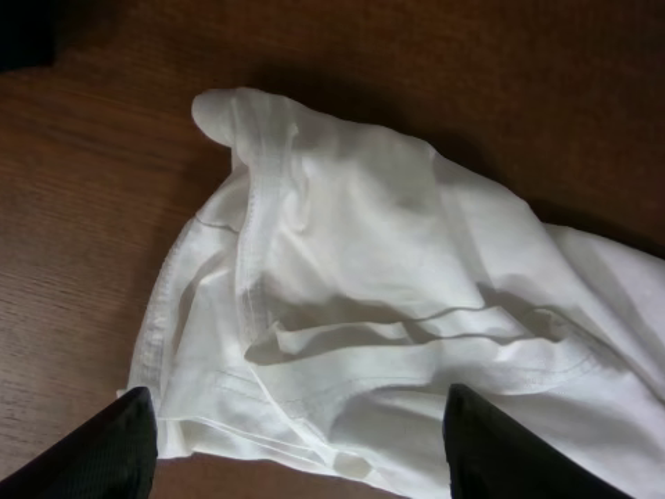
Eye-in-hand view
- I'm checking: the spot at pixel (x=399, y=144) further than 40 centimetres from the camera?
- no
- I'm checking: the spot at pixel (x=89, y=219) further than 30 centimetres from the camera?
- no
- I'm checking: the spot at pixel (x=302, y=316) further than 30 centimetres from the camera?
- no
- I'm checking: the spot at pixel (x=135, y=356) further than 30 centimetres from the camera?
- no
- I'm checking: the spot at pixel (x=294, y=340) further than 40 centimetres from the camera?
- no
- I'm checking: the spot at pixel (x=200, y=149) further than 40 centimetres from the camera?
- no
